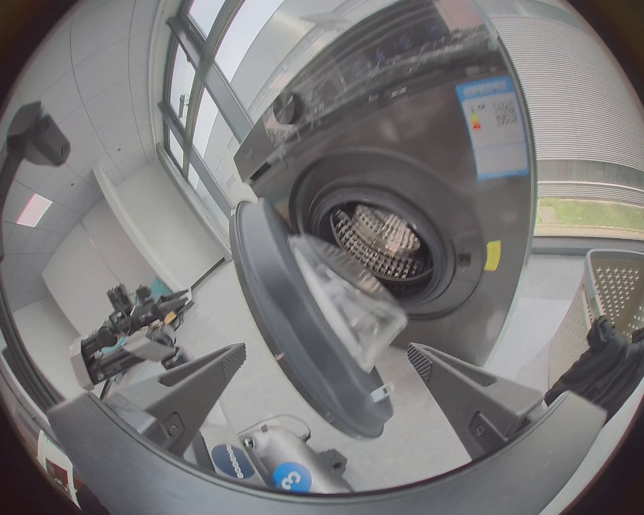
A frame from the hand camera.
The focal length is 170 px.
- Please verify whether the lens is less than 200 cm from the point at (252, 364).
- Yes.
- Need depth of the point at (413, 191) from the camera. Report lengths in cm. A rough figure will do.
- I'd estimate 23 cm.
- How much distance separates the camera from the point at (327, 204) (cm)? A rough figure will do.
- The depth is 35 cm.
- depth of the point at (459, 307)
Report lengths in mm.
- Around 302 mm.
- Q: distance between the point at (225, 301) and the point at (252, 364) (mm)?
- ~1242 mm
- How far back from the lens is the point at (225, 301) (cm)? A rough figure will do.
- Roughly 189 cm.
